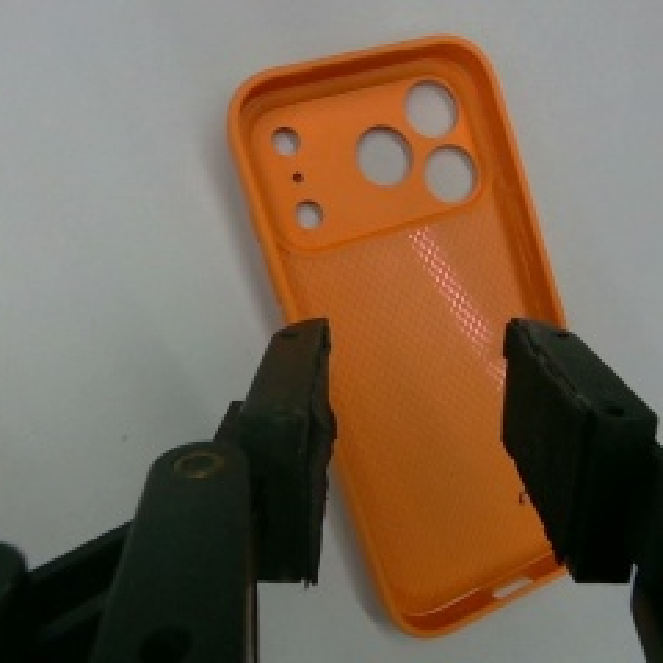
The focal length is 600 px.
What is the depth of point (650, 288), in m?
0.192
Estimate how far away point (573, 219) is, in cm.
18.5
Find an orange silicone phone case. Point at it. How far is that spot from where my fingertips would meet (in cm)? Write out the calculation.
Where the fingertips would meet: pixel (413, 365), depth: about 11.2 cm
Orange silicone phone case: pixel (418, 269), depth: about 16.9 cm
Ahead = object depth - fingertip depth = 16.9 - 11.2 = 5.7 cm
Right of the fingertips: about 0.6 cm
Down from the fingertips: about -2.4 cm
Total distance = sqrt(ahead^2 + right^2 + down^2) = sqrt(5.7^2 + 0.6^2 + (-2.4)^2) = 6.2 cm
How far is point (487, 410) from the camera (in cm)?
17.3
